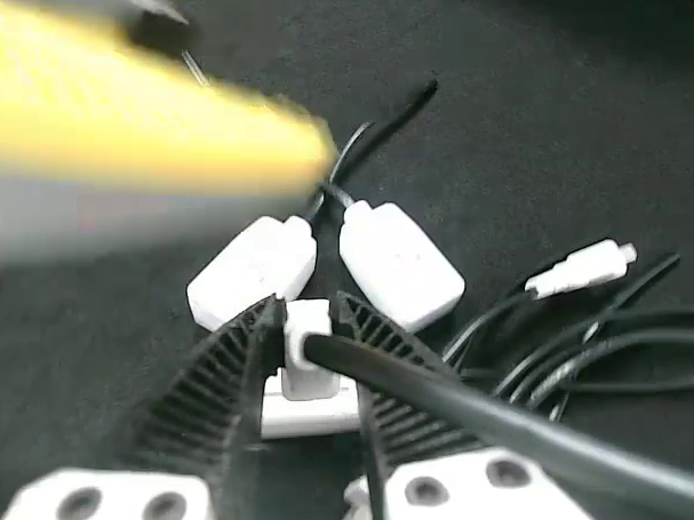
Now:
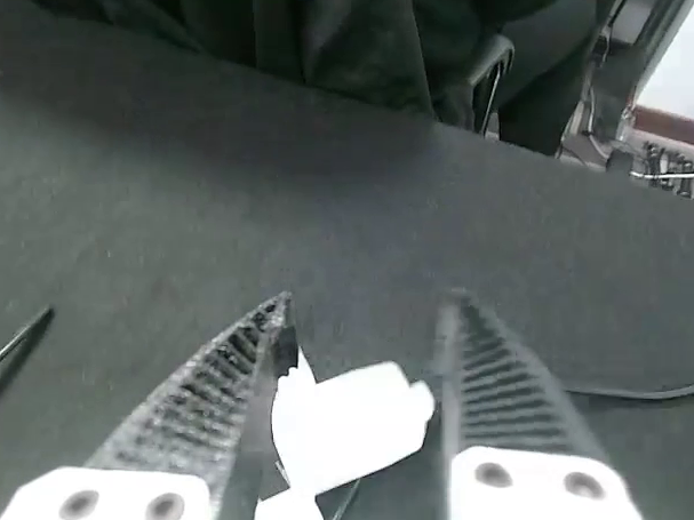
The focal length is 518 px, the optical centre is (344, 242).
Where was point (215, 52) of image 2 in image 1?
out of view
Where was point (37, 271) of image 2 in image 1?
[424, 55]
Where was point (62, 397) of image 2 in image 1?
[446, 137]
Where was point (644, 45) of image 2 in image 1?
out of view
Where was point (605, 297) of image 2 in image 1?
out of view
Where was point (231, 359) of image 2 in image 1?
on the gripper
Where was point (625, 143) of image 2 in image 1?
out of view
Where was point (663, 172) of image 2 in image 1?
out of view
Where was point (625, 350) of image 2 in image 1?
out of view
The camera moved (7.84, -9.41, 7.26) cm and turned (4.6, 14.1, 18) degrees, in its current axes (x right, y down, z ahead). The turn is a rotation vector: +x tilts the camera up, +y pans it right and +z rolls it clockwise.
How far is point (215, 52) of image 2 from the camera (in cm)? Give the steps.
Same point in image 1: out of view, so can't triangulate
Depth ≈ 35.0 cm
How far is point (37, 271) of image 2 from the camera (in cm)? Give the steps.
Same point in image 1: (424, 55)
Lens distortion: small
Without the rotation = (424, 55) rotated by (-4.6, -14.1, -18) degrees = (243, 104)
Parallax in x = 243 − 37 = 206 px
Pixels from centre = 243 − 344 = -101 px
Depth = (focal length × move right − pixels from centre × move ahead) / parallax = (518 × 7.84 − (-101) × 7.26) / 206 = (4061.12 − (-733.26)) / 206 = 4794.38 / 206 = 23.3 cm
